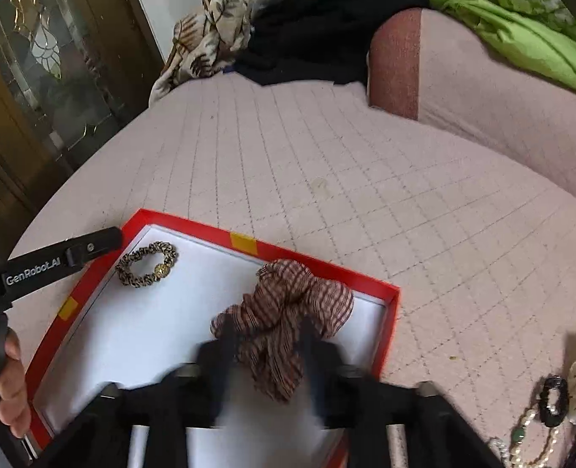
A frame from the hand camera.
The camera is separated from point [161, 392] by 0.06m.
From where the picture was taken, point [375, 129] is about 0.35m away.
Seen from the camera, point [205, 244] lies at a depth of 0.23m.
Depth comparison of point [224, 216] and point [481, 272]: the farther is point [224, 216].
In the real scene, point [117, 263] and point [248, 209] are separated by 0.15m, point to point.
